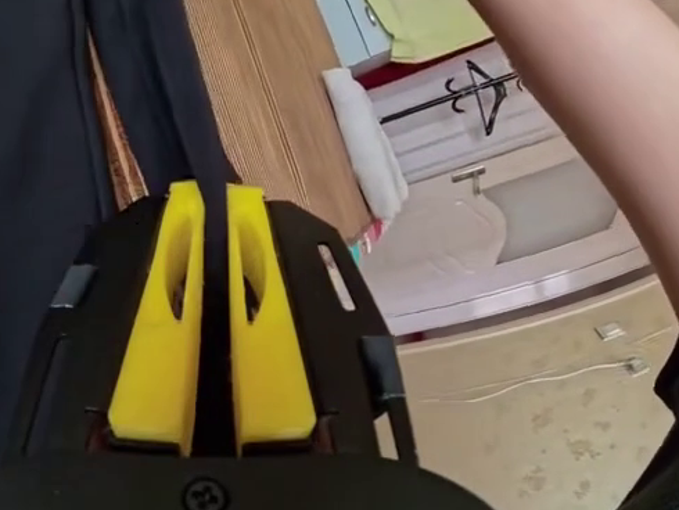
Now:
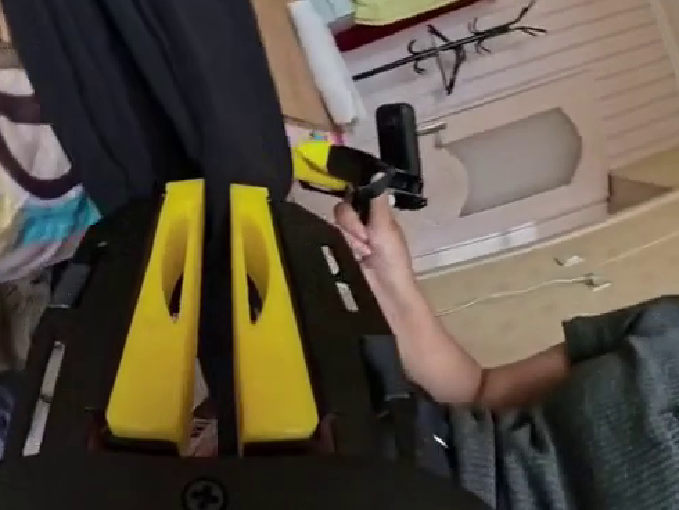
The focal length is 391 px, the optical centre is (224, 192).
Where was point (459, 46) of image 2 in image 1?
[499, 83]
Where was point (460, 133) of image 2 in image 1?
[499, 178]
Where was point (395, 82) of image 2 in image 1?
[432, 120]
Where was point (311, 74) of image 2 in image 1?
[348, 156]
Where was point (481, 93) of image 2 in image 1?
[520, 132]
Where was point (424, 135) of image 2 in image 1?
[461, 179]
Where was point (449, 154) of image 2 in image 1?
[487, 200]
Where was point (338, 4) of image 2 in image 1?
[373, 41]
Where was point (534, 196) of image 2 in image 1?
[572, 242]
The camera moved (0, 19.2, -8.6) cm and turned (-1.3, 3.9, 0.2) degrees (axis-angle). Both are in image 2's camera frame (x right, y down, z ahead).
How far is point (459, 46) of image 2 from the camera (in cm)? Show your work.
Same point in image 1: (499, 83)
Lens distortion: too large to triangulate
Depth ≈ 176.1 cm
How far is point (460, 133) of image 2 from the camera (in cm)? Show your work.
Same point in image 1: (499, 178)
Lens distortion: too large to triangulate
Depth ≈ 182.8 cm
